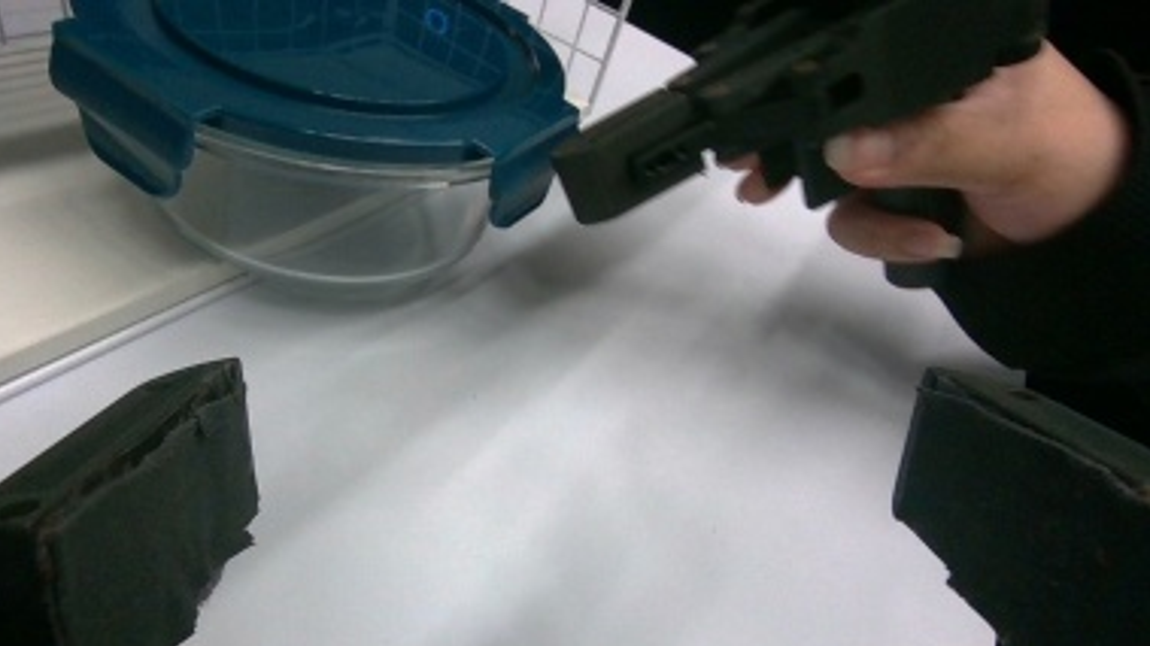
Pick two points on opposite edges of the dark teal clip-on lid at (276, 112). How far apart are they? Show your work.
Real span ≈ 14.8 cm
Opposite edges: (80, 112), (575, 112)
Apparent span = 575 − 80 = 495 px
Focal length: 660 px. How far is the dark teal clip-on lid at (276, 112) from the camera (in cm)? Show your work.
Distance from the camera = focal length × real span / apparent span = 660 × 14.8 / 495 = 19.7 cm
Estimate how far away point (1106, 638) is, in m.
0.07
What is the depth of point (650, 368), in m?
0.26
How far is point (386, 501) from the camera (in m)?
0.19
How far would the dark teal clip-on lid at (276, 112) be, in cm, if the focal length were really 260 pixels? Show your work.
Distance from the camera = focal length × real span / apparent span = 260 × 14.8 / 495 = 7.8 cm
